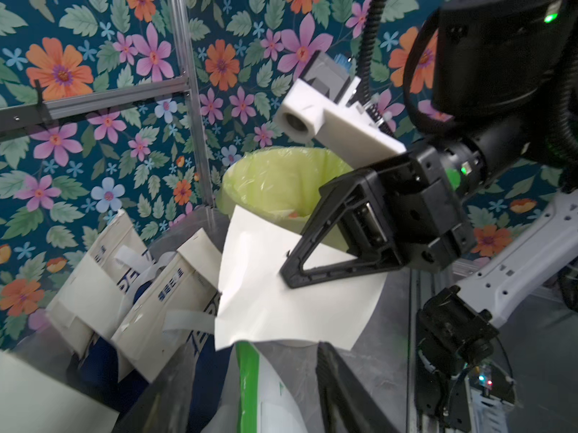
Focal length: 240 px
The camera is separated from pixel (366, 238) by 17.0 cm.
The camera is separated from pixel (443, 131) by 18.9 cm.
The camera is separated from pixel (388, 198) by 16.5 cm.
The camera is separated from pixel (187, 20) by 67.6 cm.
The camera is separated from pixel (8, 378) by 18.4 cm.
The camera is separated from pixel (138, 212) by 68.1 cm.
